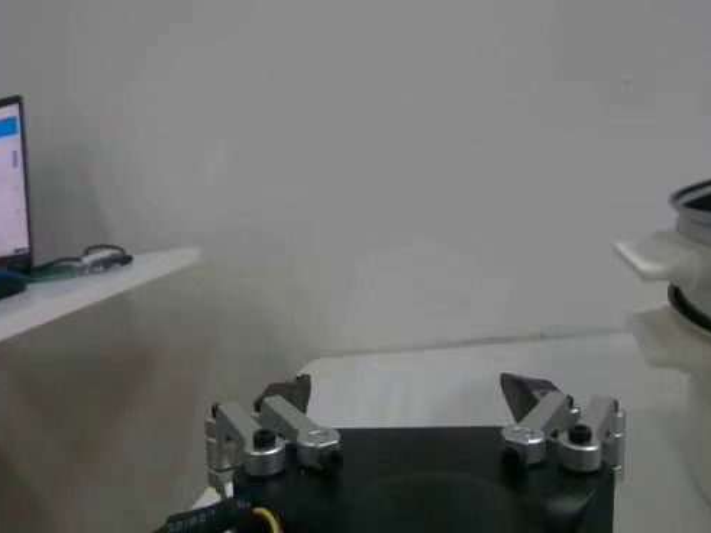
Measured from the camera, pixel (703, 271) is 265 mm away.
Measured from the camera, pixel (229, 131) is 711 mm away.
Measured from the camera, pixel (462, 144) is 630 mm away.
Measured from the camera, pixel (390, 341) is 723 mm away.
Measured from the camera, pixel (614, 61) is 560 mm away.
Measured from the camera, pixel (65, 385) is 908 mm away.
